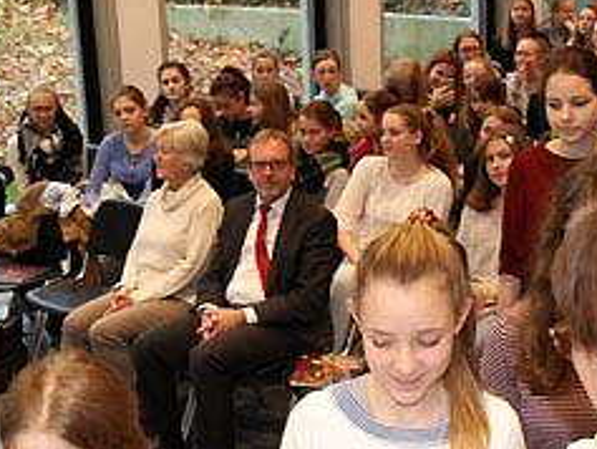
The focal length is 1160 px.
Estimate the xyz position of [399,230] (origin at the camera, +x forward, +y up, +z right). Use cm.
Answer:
(216, -1, 19)

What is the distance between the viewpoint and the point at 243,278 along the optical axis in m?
4.44

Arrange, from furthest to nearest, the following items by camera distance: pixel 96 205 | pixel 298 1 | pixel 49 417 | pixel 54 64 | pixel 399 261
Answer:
pixel 298 1, pixel 54 64, pixel 96 205, pixel 399 261, pixel 49 417

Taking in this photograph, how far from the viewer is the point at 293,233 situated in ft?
14.0

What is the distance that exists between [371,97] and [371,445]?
147 inches

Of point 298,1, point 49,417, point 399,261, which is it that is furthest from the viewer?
point 298,1

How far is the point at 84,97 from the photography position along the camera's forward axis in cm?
718

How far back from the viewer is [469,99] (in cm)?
637

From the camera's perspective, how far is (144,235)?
15.7 ft

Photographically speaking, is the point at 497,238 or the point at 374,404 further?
the point at 497,238

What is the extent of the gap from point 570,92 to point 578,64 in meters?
0.11

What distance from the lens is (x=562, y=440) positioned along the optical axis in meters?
2.31

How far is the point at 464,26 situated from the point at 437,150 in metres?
5.35

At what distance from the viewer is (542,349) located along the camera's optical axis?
7.14 feet

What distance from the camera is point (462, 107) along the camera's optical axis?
6312mm

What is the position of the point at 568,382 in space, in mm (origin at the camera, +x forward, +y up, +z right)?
(2298, -313, 535)

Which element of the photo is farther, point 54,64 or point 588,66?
point 54,64

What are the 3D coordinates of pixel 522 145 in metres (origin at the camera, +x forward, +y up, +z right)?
(4.90, 0.33, 0.94)

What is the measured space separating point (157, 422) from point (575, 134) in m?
1.95

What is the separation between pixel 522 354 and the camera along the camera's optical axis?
231 cm

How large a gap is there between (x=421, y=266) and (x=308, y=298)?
2.27 m

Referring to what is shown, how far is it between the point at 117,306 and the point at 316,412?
271cm

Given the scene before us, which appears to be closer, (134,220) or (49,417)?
(49,417)
